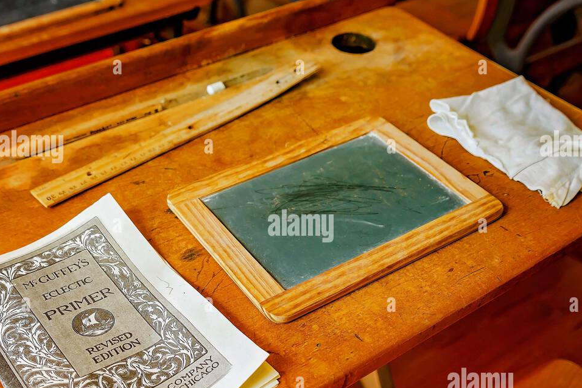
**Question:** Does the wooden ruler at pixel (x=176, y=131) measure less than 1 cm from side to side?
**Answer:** no

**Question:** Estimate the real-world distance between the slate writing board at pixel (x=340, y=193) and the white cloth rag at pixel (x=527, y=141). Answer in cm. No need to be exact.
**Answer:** 15 cm

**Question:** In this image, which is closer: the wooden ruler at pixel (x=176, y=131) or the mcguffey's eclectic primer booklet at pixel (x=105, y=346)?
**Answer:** the mcguffey's eclectic primer booklet

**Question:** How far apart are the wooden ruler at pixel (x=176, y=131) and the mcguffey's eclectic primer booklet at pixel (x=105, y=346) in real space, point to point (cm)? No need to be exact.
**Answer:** 21 cm

